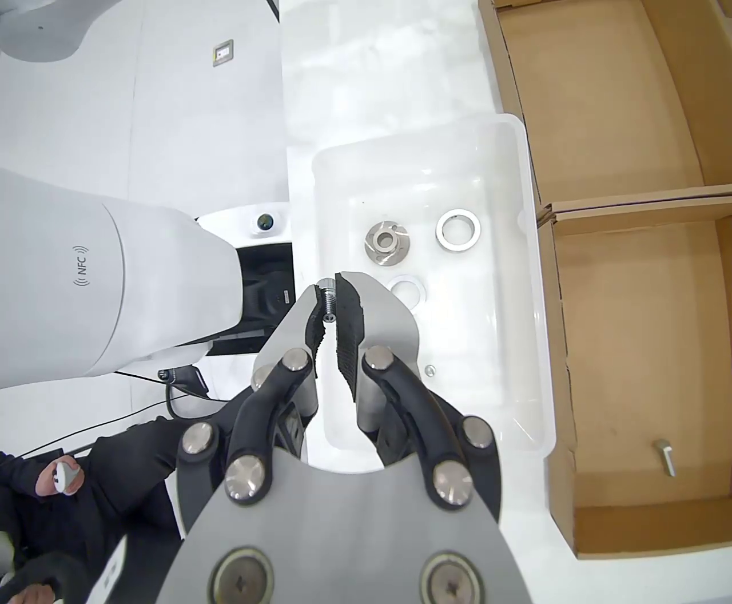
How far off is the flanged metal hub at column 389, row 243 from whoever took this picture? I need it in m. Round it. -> The flanged metal hub at column 389, row 243 sits about 0.34 metres away.
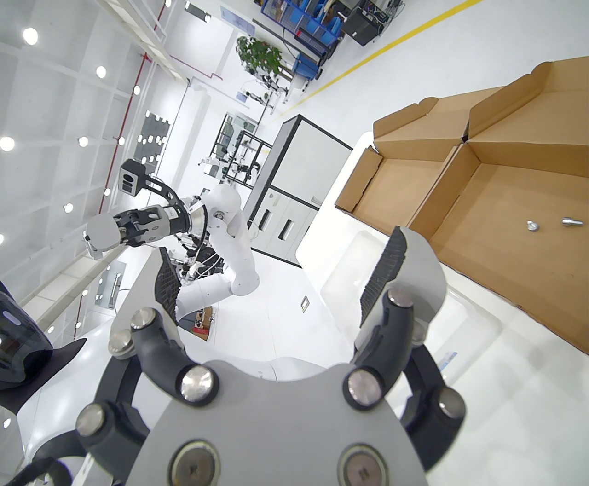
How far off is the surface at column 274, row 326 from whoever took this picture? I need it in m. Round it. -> The surface at column 274, row 326 sits about 3.00 metres away.
